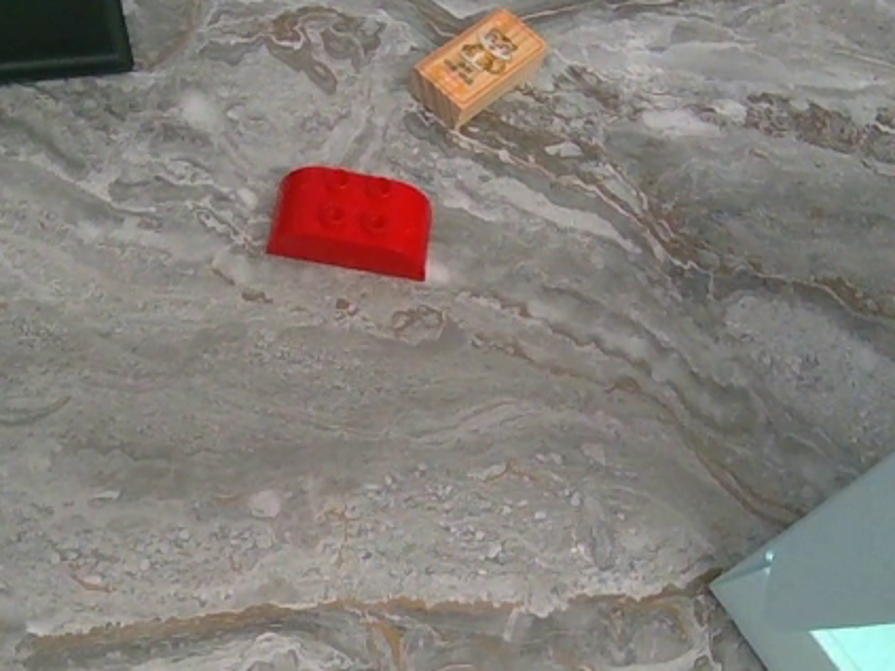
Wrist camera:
- If the photo were rotated 90 degrees clockwise, would the red block at pixel x=339, y=216 appear below or above the small wooden block at pixel x=494, y=56?
- above
- Which direction, right or left from the camera's perspective, does the small wooden block at pixel x=494, y=56 travel if someone pushes it directly away from the red block at pixel x=339, y=216?
- right
- If y coordinates were measured upward from the bottom edge of the photo, which of the red block at pixel x=339, y=216 or the small wooden block at pixel x=494, y=56 would have the smaller y?
- the red block
